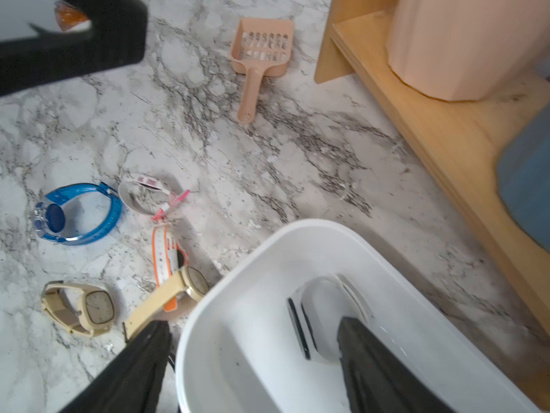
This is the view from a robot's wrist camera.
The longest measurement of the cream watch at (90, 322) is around 6.9 cm.
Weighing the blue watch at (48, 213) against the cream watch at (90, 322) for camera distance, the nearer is the cream watch.
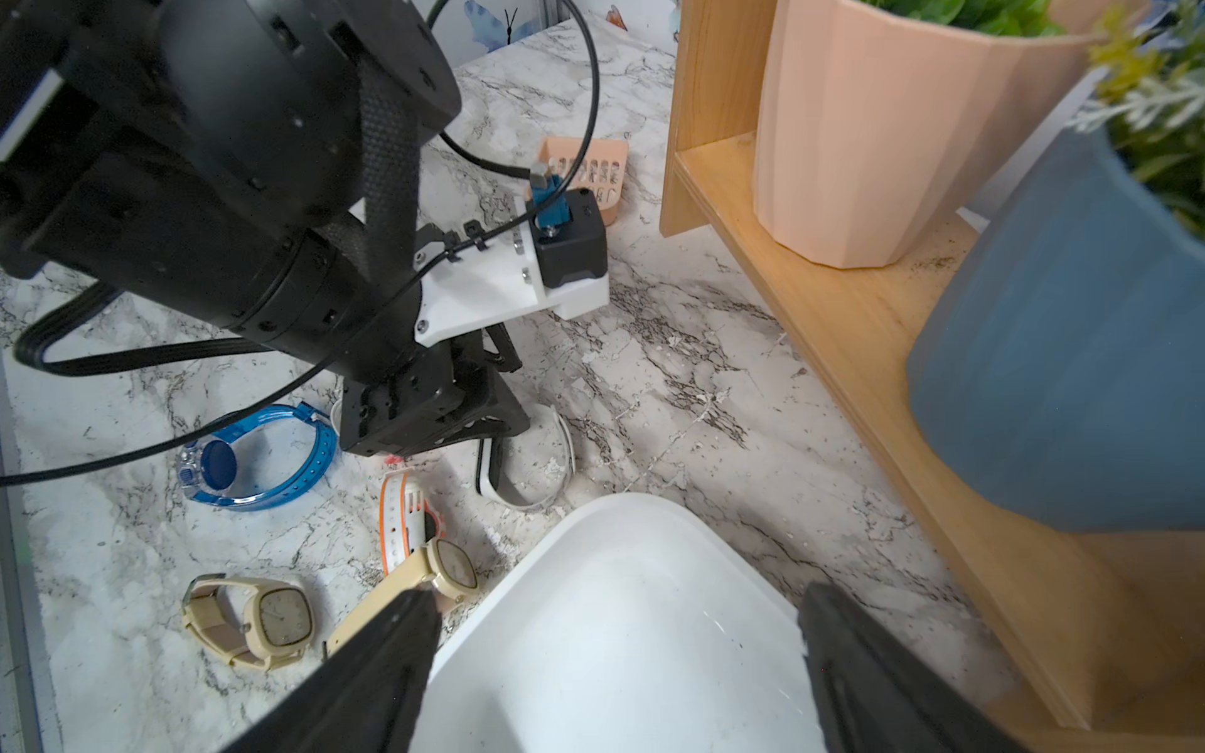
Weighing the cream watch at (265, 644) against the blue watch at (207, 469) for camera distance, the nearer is the cream watch.
